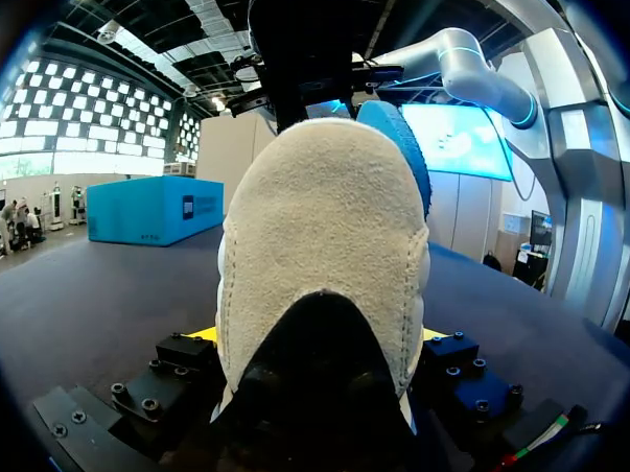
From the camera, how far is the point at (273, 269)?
0.06 metres
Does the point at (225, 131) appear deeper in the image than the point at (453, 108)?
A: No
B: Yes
B
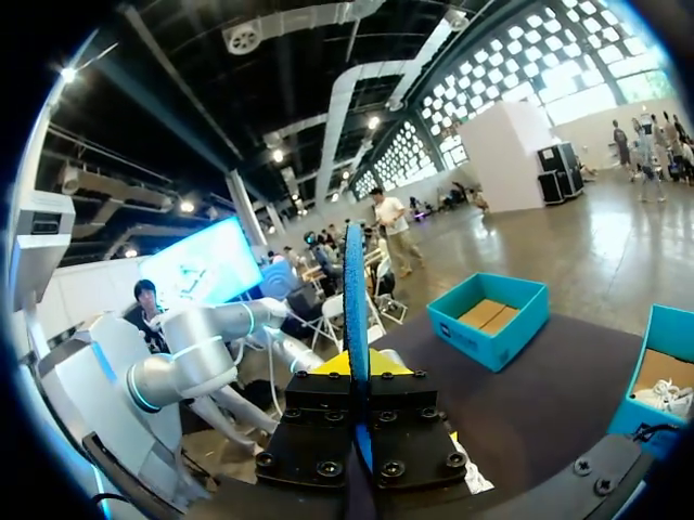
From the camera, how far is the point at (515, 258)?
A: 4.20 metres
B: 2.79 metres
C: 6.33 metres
B
